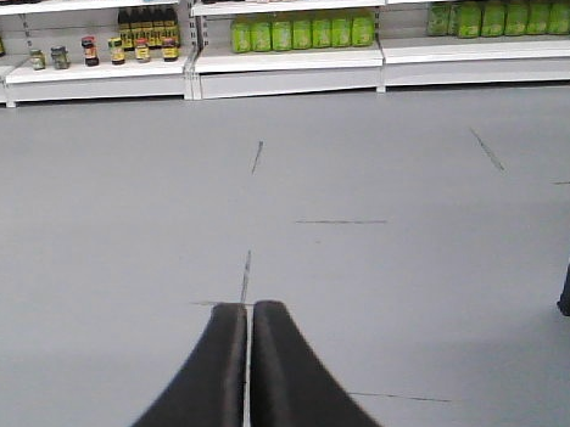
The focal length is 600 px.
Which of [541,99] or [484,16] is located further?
[484,16]

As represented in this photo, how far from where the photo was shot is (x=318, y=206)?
2007mm

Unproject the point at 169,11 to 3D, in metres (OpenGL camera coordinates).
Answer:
(-0.593, 1.043, -3.053)

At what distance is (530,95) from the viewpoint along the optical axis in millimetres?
2790

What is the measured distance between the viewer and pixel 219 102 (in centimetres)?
289.2

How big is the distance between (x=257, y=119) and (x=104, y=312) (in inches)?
53.05

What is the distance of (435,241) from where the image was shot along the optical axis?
5.911 ft

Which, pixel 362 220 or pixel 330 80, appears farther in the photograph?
pixel 330 80

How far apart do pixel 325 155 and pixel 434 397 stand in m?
1.21

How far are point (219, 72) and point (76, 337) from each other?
172.6cm

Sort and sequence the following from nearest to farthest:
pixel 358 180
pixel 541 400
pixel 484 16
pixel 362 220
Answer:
pixel 541 400, pixel 362 220, pixel 358 180, pixel 484 16

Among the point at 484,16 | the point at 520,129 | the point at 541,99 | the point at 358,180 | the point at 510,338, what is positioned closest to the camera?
the point at 510,338

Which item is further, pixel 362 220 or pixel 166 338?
pixel 362 220

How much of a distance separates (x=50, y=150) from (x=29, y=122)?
1.292 feet

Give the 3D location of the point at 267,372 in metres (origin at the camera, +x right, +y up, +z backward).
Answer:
(-0.003, -0.024, -0.092)

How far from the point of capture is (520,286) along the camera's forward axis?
161.5cm

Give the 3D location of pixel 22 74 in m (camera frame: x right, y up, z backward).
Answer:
(-1.316, 0.697, -2.942)

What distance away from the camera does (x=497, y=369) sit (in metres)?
1.37

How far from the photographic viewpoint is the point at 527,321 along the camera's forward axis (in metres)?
1.50

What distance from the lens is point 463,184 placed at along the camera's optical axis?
2.09 metres

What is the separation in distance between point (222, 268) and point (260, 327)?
1627mm

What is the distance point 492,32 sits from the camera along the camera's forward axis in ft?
9.83

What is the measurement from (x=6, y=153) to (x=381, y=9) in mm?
1940
